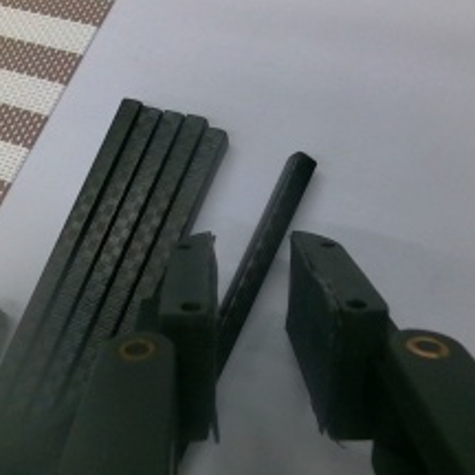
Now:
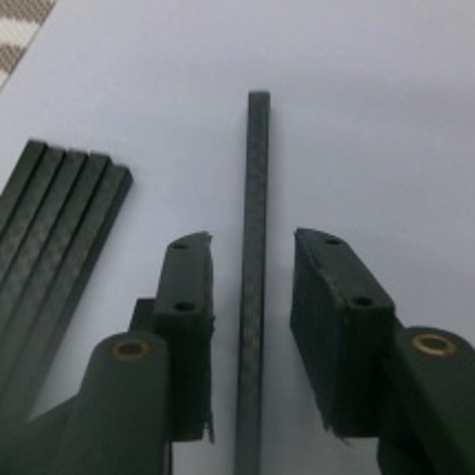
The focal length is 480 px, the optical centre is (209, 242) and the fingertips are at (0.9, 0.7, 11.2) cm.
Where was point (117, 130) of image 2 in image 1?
[212, 92]
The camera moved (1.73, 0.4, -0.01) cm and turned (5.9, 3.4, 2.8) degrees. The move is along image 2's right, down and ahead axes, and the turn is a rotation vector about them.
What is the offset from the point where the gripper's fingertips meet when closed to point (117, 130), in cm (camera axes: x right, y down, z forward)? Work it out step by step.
Same point in image 1: (212, 92)
Lens distortion: small
Corrected for the turn = (212, 92) rotated by (-5.9, -3.4, -2.8) degrees = (178, 145)
Shift in x = 178 - 117 = 61 px
Pixels from centre = 178 - 209 = -31 px
Depth = (focal length * move right - pixels from centre * move ahead) / shift = (480 * 1.73 - (-31) * (-0.01)) / 61 = (830.4 - 0.31) / 61 = 830.09 / 61 = 13.6 cm
Right of the camera = (x - centre x) * depth / focal length = (117 - 209) * 13.6 / 480 = -2.6 cm
Down from the camera = (y - centre y) * depth / focal length = (130 - 242) * 13.6 / 480 = -3.2 cm
From the fingertips = (right, down, depth) - fingertips = (-2.6, -3.2, 13.6) - (0.9, 0.7, 11.2) = (-3.5, -3.9, 2.4) cm
Is that point where the fingertips would close? no
